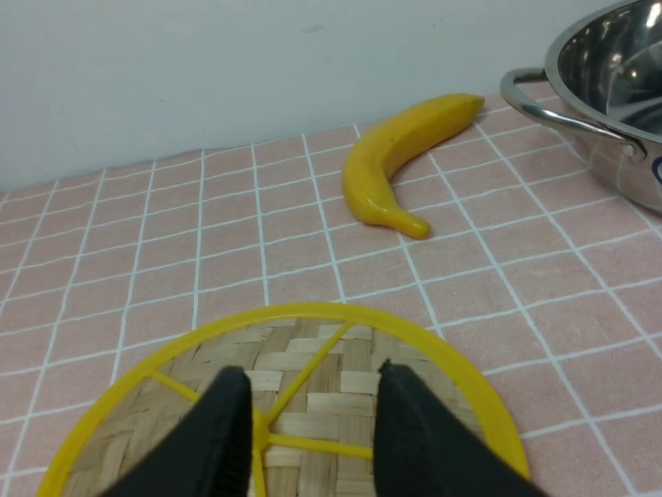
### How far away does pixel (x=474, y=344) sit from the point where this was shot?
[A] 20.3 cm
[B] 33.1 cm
[B] 33.1 cm

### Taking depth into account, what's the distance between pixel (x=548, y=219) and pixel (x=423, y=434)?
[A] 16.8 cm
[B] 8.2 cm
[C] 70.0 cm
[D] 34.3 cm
[D] 34.3 cm

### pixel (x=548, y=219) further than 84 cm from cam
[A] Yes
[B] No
[B] No

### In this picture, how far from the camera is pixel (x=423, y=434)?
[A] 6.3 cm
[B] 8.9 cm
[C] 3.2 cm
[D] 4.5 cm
[B] 8.9 cm

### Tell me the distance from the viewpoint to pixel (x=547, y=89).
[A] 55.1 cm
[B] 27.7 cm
[A] 55.1 cm

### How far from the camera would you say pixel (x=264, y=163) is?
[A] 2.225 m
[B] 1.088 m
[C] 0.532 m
[C] 0.532 m

